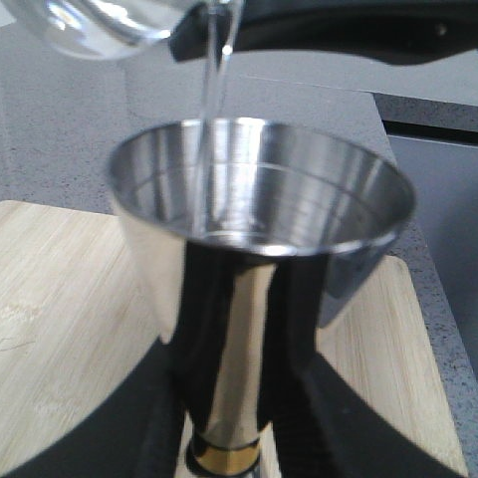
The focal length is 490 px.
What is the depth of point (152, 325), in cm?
25.3
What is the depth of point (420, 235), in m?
0.392
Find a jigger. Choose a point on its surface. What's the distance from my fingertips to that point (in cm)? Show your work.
Where the fingertips would meet: at (231, 358), depth ~ 11.6 cm
Jigger: at (251, 284), depth ~ 6.4 cm
Forward = object depth - fingertip depth = 6.4 - 11.6 = -5.2 cm
Right of the fingertips ~ 0.3 cm
Down from the fingertips ~ -2.5 cm
Distance = sqrt(forward**2 + right**2 + down**2) = sqrt((-5.2)**2 + 0.3**2 + (-2.5)**2) = 5.8 cm
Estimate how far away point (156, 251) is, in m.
0.067
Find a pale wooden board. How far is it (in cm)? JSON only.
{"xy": [35, 323], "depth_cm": 24.8}
